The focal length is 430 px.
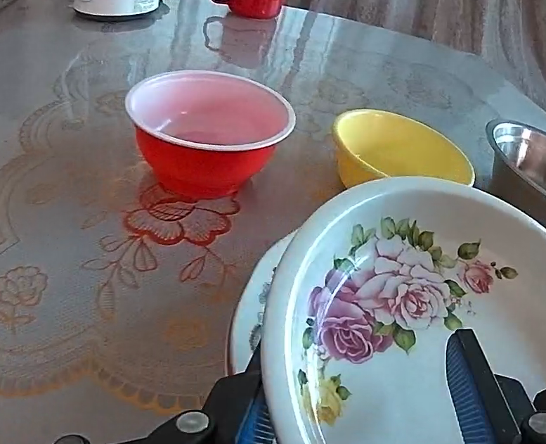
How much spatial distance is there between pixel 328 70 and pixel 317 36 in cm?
15.0

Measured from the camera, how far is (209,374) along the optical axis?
0.190 meters

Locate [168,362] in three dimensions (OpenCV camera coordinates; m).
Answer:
(-0.051, 0.064, 0.191)

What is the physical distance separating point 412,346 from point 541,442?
0.239 feet

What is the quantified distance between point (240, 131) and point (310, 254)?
0.221 m

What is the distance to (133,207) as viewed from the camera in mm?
265

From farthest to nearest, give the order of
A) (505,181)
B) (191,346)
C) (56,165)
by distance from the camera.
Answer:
(505,181) > (56,165) > (191,346)

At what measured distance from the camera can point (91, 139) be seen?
31.2 centimetres

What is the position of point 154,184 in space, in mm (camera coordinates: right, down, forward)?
(-81, -25, 286)

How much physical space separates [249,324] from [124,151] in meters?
0.198

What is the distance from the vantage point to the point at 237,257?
0.251 m

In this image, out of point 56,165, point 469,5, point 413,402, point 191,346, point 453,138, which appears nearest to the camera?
point 413,402

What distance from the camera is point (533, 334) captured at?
14.1 cm

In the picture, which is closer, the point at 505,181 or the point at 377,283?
the point at 377,283

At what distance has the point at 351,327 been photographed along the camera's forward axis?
0.135 m

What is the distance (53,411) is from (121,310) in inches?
2.55

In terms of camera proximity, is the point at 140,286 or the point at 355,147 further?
the point at 355,147

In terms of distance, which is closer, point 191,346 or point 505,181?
point 191,346

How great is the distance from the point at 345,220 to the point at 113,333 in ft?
0.438

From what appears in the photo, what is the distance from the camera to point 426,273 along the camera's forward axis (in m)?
0.144

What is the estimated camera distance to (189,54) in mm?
472

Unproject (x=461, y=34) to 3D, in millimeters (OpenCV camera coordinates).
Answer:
(750, -791, 1553)

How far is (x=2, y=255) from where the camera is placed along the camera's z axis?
214 mm
